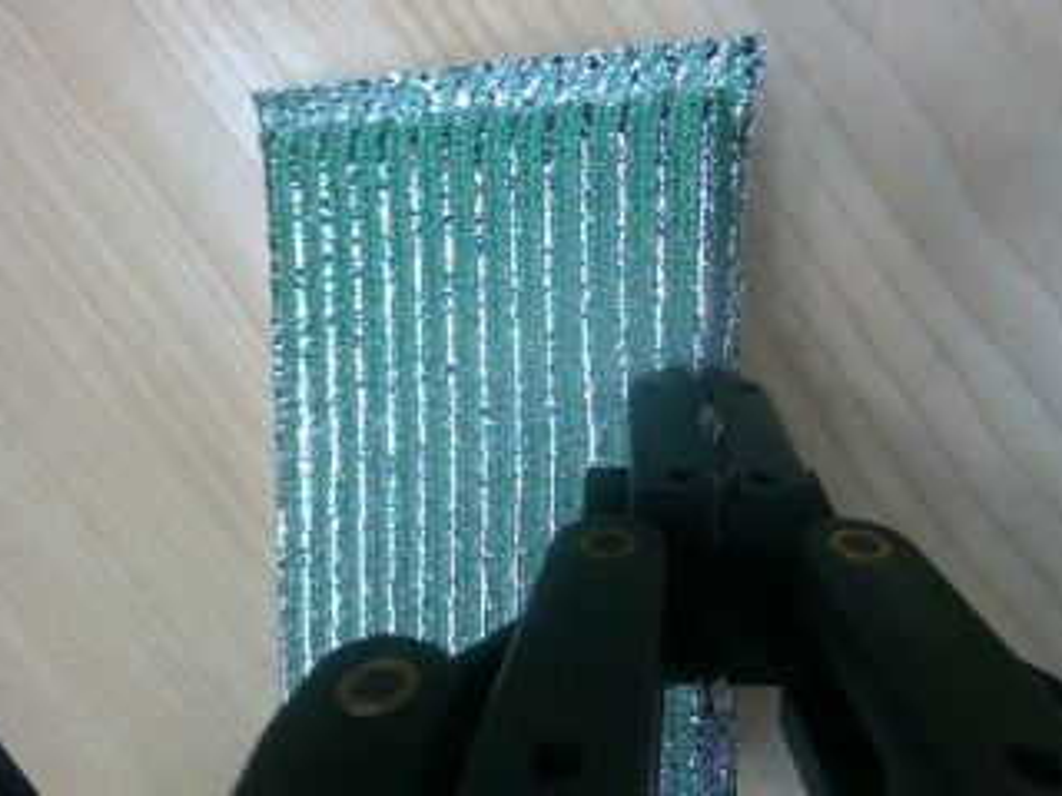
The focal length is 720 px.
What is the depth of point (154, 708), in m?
0.159
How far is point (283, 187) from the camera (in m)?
0.122
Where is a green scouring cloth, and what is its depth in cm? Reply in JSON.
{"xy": [506, 194], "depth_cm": 11.7}
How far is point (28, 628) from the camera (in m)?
0.162
